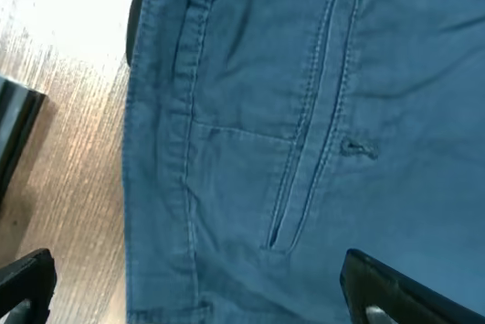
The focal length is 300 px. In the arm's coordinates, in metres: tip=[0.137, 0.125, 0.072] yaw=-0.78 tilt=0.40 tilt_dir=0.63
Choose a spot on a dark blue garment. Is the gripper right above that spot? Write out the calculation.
Dark blue garment: at (308, 145)
Where the gripper would land: (190, 211)
Offset right in the image ≈ 0.057 m
Offset up in the image ≈ 0.039 m
Image right, in the arm's axes = (cos(yaw), sin(yaw)) = (cos(-0.78), sin(-0.78)) = (0.711, -0.703)
Image up, in the arm's axes = (-sin(yaw), cos(yaw)) = (0.703, 0.711)
Move = offset right × image right + offset up × image up = 0.057 × (0.711, -0.703) + 0.039 × (0.703, 0.711) = (0.068, -0.012) m
Target = tip + move = (0.137, 0.125) + (0.068, -0.012) = (0.205, 0.113) m
Length of the move = √(0.068² + (-0.012)²) = 0.069 m
Lined up (within 0.02 m)? 0.069 ≥ 0.02, so no
